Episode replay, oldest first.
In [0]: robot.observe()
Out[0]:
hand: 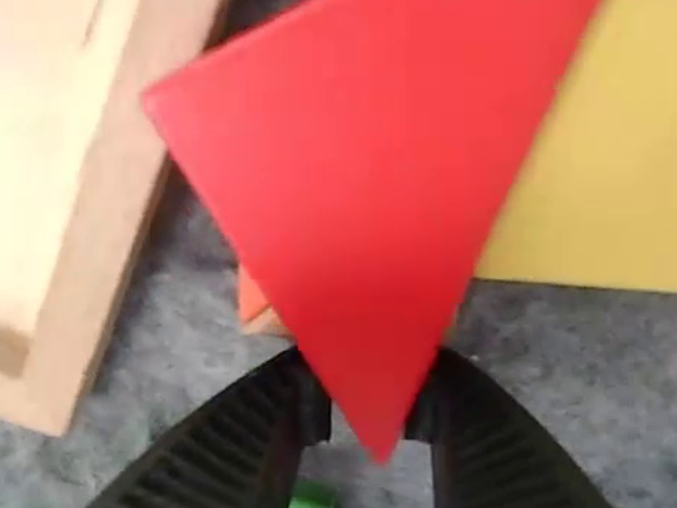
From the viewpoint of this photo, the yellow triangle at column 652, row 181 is 99 millimeters away.
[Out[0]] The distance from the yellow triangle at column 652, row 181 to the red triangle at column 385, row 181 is 41 millimeters.
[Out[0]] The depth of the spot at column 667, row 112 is 94 millimeters.
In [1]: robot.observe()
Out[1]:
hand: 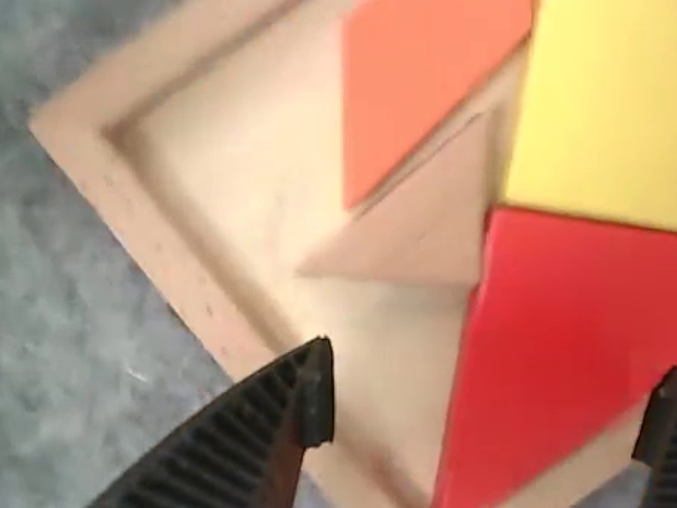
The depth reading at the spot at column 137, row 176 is 134 millimeters.
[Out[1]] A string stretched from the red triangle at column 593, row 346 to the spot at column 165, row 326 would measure 86 millimeters.
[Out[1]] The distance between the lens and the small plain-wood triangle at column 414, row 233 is 131 millimeters.
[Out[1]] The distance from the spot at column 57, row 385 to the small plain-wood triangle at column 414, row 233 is 80 millimeters.
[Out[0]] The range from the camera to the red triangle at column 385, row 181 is 92 millimeters.
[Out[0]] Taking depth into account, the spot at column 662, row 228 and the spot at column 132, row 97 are 81 millimeters apart.
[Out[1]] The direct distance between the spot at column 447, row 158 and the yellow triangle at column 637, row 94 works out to 37 millimeters.
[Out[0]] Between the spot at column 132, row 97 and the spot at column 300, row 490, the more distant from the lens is the spot at column 300, row 490.
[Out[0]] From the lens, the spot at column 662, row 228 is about 101 millimeters away.
